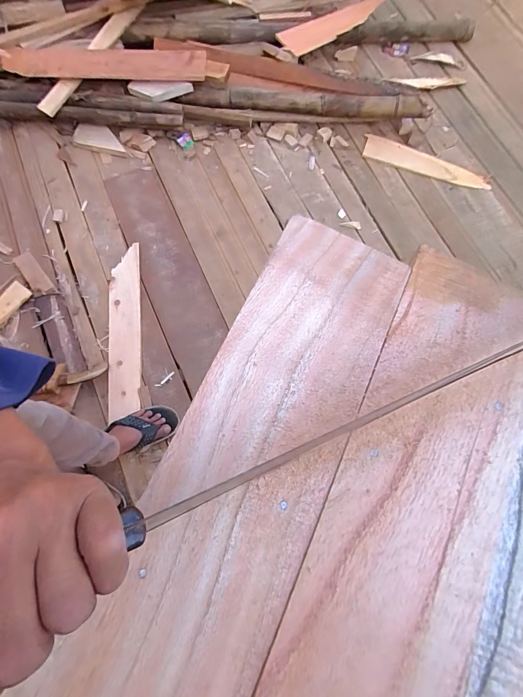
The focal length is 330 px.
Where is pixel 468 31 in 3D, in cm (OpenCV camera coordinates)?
(91.4, -139.5, 146.9)

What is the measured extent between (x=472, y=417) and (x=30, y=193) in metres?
1.570

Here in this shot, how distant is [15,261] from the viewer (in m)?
1.137

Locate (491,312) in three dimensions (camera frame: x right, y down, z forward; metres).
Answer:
(0.199, -0.031, 0.289)

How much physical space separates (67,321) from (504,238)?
1583mm

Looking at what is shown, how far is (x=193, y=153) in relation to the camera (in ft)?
4.243

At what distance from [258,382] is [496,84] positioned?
1938 millimetres

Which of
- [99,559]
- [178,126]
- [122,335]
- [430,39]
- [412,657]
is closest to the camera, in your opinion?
[99,559]

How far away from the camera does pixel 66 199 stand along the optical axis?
1.261 meters

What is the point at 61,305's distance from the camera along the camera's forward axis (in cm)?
109.9

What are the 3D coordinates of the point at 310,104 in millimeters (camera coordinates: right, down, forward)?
(181, -899, 1231)

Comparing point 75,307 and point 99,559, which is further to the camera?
point 75,307

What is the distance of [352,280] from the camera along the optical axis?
0.295 m

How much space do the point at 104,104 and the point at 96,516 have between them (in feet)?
5.163

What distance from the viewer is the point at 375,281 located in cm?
29.5

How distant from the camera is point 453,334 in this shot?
282 millimetres

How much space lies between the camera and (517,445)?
25.4cm

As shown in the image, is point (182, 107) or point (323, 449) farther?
point (182, 107)

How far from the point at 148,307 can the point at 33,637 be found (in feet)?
3.429

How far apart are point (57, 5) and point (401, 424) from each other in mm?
1991

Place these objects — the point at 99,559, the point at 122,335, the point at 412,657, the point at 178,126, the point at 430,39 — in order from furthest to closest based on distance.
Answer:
the point at 430,39, the point at 178,126, the point at 122,335, the point at 412,657, the point at 99,559

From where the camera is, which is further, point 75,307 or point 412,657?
point 75,307

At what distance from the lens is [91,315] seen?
1.100 metres
